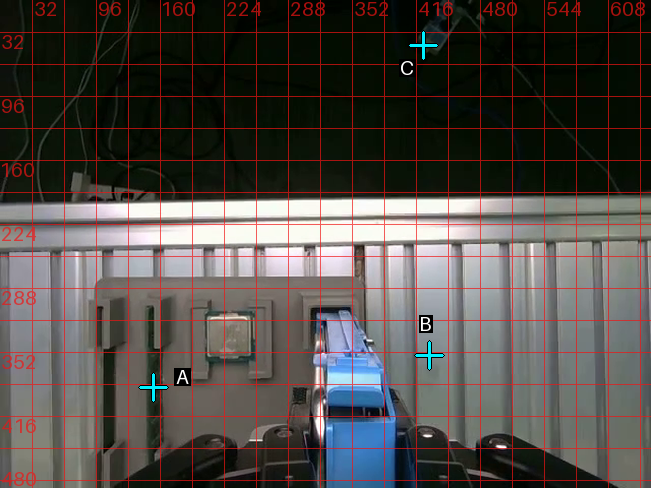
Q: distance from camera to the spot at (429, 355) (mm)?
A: 325 mm
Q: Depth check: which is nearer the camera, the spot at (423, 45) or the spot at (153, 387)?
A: the spot at (153, 387)
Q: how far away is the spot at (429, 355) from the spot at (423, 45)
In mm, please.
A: 1091 mm
